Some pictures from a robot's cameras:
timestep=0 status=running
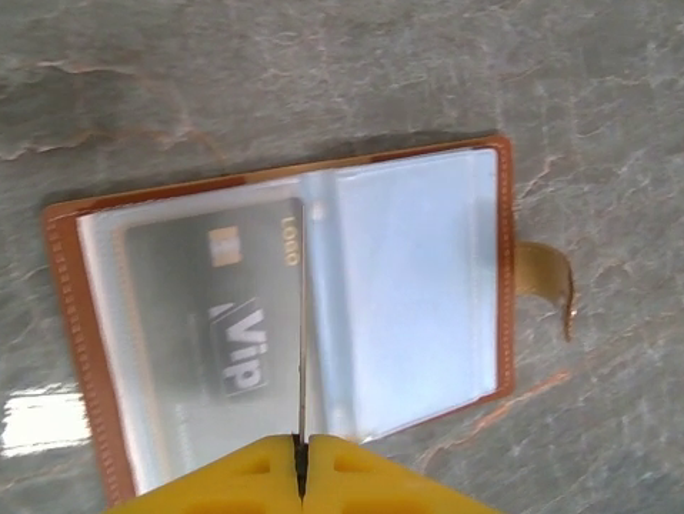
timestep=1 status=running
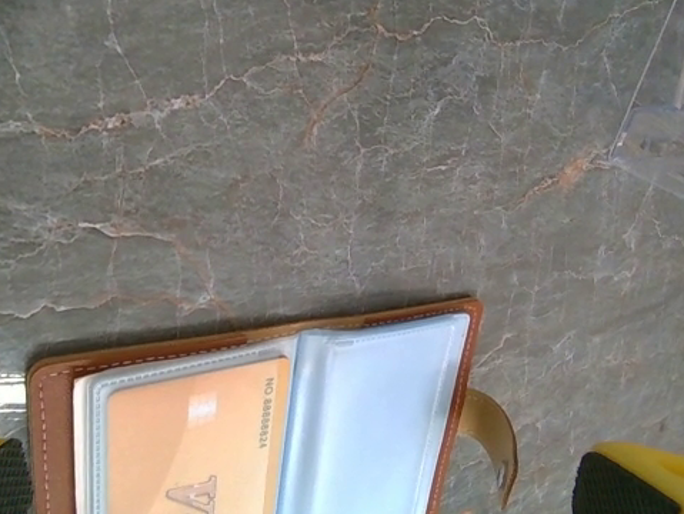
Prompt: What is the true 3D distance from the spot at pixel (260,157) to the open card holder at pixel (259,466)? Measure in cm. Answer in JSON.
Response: {"value_cm": 9.5}

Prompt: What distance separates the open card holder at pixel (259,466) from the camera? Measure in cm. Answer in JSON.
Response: {"value_cm": 17.4}

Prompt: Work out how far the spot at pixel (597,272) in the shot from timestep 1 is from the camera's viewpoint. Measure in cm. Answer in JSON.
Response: {"value_cm": 26.9}

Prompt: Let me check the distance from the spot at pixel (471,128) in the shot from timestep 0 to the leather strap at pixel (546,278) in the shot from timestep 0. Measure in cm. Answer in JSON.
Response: {"value_cm": 6.3}

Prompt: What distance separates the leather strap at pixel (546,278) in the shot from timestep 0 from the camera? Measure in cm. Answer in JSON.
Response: {"value_cm": 21.7}

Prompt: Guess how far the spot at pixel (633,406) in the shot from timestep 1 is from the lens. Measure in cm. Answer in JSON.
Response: {"value_cm": 34.4}

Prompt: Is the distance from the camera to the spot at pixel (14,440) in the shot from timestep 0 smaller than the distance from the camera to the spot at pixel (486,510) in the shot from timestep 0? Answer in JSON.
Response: {"value": false}

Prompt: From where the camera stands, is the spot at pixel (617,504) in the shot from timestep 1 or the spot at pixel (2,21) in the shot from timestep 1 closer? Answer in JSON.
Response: {"value": "spot at pixel (617,504) in the shot from timestep 1"}

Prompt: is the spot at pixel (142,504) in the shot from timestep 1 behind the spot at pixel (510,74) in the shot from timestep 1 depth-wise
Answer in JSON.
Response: {"value": false}

